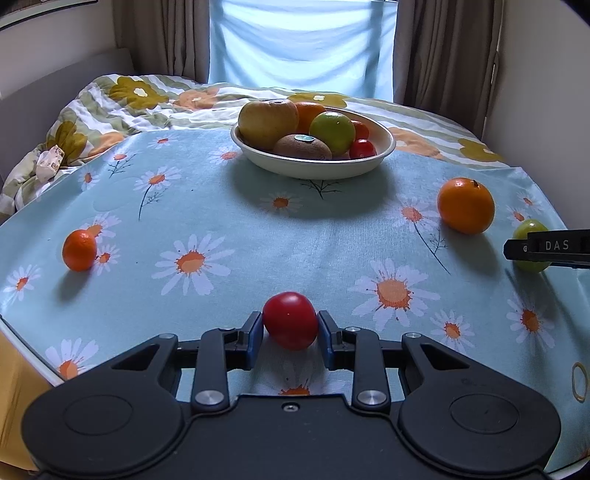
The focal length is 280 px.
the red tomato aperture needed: 28 mm
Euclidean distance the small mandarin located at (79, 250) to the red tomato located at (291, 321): 188 mm
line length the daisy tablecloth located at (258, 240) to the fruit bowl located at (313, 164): 89 mm
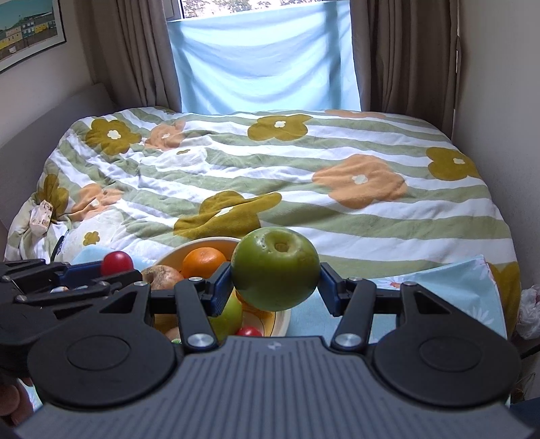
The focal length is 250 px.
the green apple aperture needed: 46 mm
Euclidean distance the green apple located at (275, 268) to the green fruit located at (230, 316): 147 mm
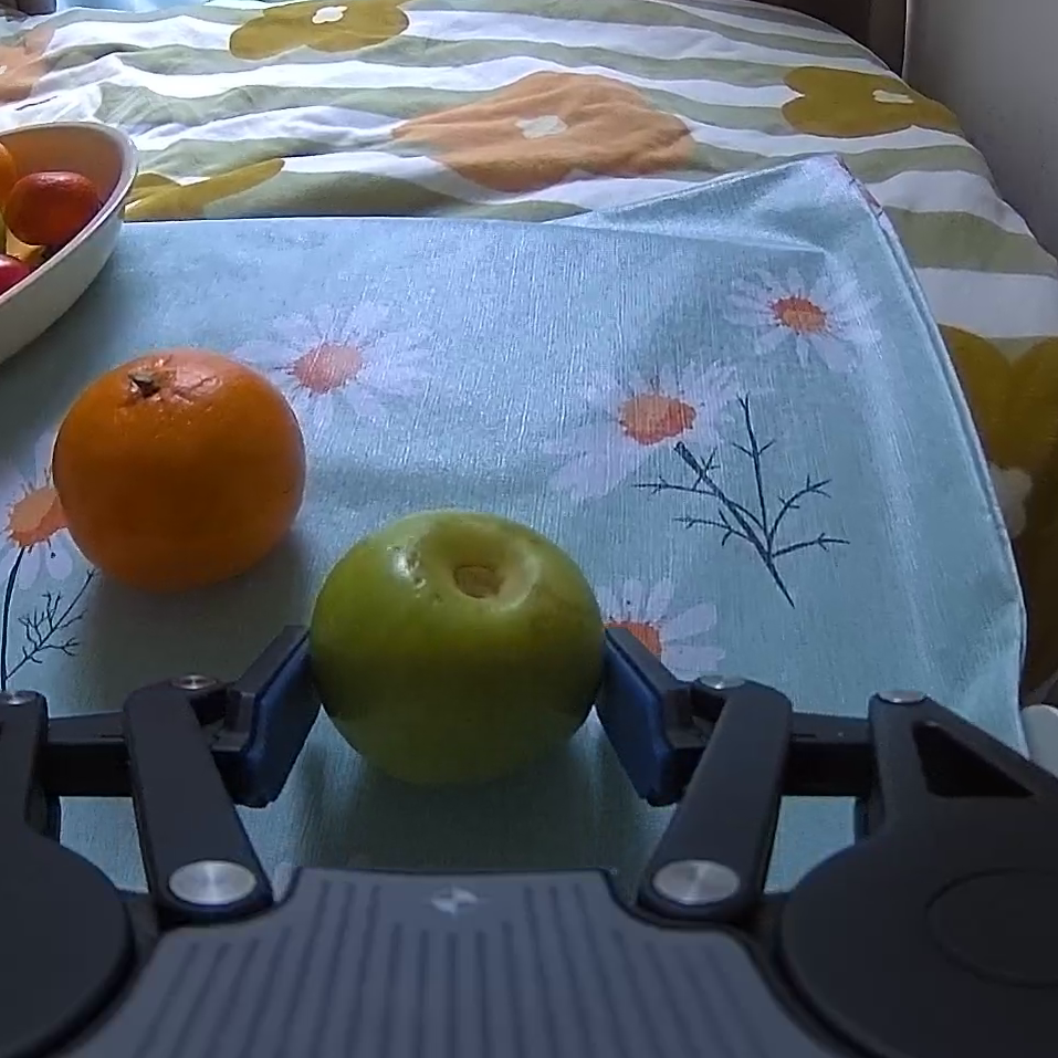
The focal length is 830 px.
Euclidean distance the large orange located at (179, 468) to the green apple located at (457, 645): 79 mm
